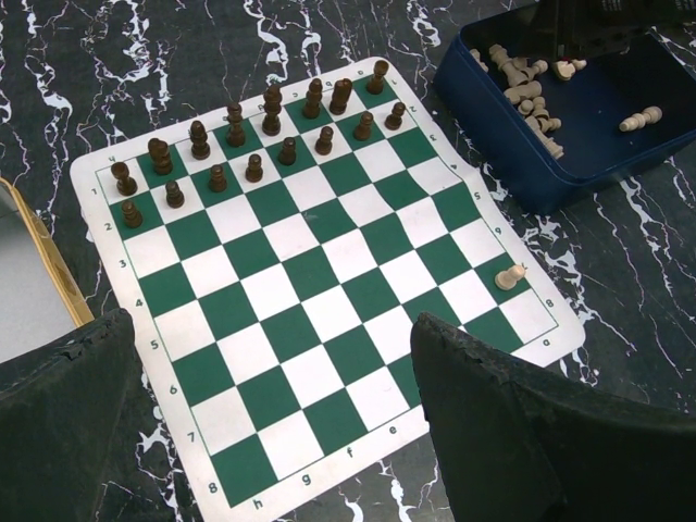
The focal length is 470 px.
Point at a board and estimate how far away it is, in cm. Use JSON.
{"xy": [275, 277], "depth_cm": 38.5}
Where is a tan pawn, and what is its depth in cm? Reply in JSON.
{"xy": [509, 276], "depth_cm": 38.4}
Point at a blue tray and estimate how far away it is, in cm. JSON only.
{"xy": [631, 81], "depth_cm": 47.1}
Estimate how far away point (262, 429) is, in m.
0.341
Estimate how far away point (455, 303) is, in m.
0.387
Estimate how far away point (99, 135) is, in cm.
42.9
